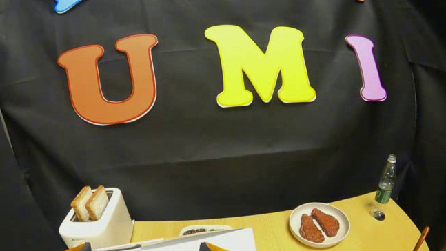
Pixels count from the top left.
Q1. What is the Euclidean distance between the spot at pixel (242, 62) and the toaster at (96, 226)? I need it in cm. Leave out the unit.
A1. 60.8

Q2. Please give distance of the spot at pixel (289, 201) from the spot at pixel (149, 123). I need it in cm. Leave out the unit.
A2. 57.7

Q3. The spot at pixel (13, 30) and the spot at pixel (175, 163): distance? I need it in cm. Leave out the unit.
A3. 77.2

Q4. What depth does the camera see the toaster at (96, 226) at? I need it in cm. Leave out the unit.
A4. 33.5

